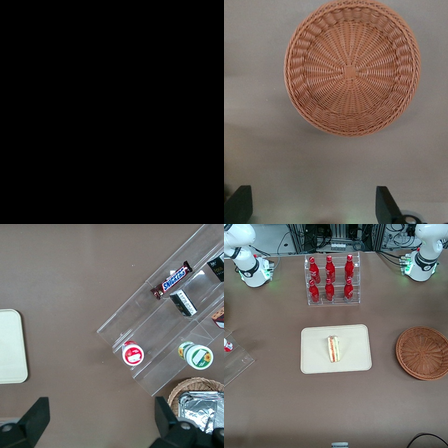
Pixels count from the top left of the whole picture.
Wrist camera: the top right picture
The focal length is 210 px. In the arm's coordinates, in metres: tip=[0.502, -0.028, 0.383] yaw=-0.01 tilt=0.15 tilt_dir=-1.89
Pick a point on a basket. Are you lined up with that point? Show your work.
Basket: at (352, 66)
Where the gripper would land: (332, 97)
Offset right in the picture ~ 0.047 m
Offset up in the picture ~ 0.072 m
Picture right, in the arm's axes = (cos(yaw), sin(yaw)) = (cos(-0.01), sin(-0.01)) = (1.000, -0.010)
Picture up, in the arm's axes = (-sin(yaw), cos(yaw)) = (0.010, 1.000)
Move = offset right * picture right + offset up * picture up = 0.047 * (1.000, -0.010) + 0.072 * (0.010, 1.000) = (0.048, 0.072) m
New position = tip + move = (0.502, -0.028) + (0.048, 0.072) = (0.550, 0.044) m
Length of the move = sqrt(0.048**2 + 0.072**2) = 0.087 m
Lined up (within 0.02 m)? 0.087 >= 0.02, so no
